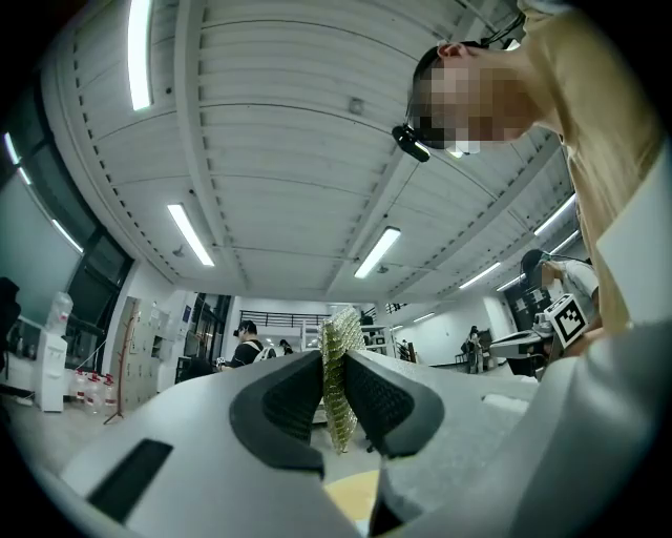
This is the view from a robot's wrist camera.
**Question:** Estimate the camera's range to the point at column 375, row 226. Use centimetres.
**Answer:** 223.2 cm

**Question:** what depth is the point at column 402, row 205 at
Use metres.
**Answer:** 1.913 m

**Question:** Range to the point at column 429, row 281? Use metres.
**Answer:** 3.942 m

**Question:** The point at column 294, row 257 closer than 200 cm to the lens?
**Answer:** nope

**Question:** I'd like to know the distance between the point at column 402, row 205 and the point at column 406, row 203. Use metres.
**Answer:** 0.062 m

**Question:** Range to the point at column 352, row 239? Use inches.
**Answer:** 91.9 in

